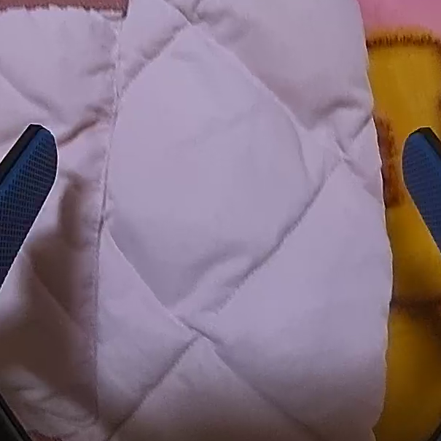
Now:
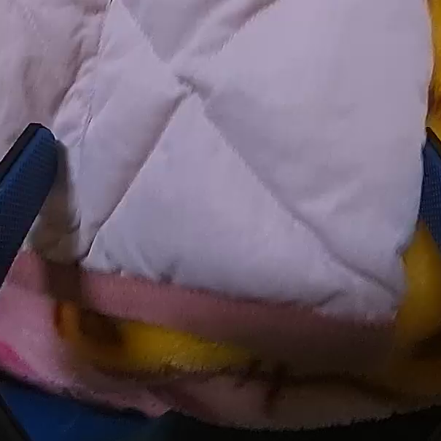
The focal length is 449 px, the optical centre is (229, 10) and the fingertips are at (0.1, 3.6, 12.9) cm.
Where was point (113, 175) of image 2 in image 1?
[131, 393]
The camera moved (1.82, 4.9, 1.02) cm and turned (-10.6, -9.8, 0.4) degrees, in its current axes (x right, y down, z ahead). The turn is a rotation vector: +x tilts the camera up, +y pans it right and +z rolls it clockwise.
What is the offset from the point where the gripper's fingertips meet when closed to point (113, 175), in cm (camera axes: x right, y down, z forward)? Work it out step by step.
Match in image 1: (131, 393)
Lens distortion: too large to triangulate
Estimated depth ~ 9.6 cm
Right of the camera ~ -2.7 cm
Down from the camera ~ 3.8 cm
Offset = (right, down, depth) - fingertips = (-2.7, 3.8, 9.6) - (0.1, 3.6, 12.9) = (-2.8, 0.2, -3.3) cm
Is that point where the fingertips would close? maybe
